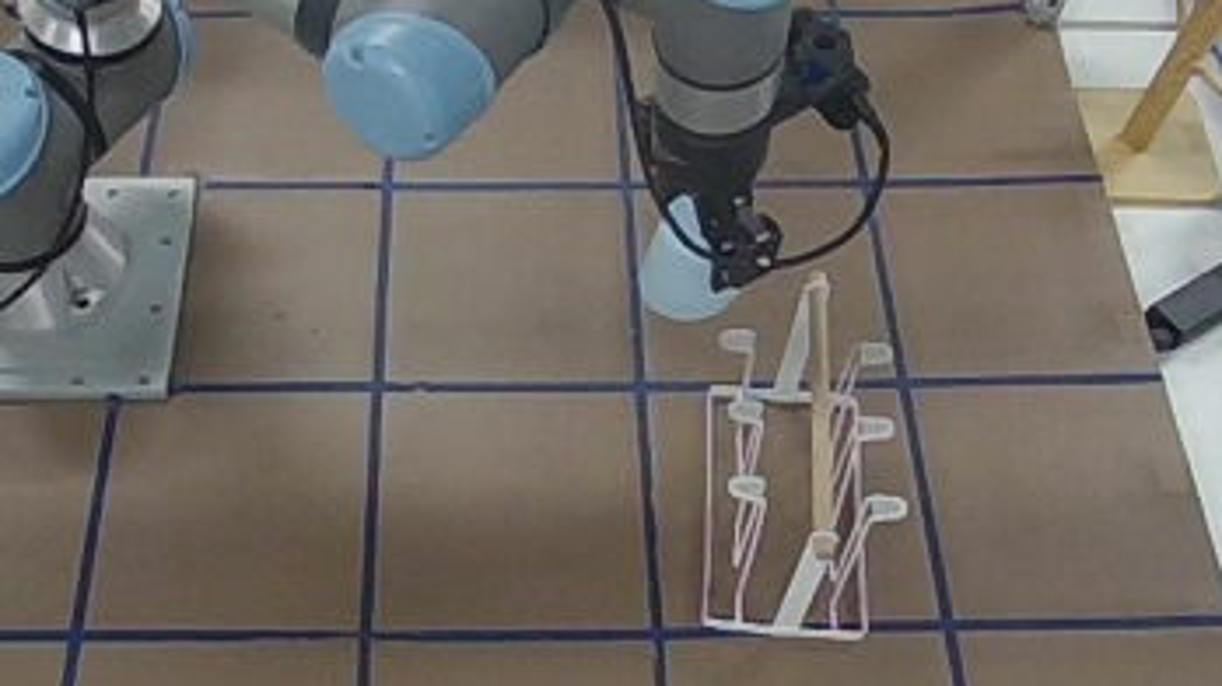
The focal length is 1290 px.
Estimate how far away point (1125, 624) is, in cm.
105.8
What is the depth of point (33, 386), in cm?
117.7
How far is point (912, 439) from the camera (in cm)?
114.9
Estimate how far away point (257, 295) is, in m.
1.24
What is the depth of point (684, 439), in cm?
115.2
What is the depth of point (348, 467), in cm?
114.2
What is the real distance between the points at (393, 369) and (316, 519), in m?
0.17
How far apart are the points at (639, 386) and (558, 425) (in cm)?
8.5
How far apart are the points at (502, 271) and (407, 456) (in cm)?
22.3
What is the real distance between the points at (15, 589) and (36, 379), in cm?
20.4
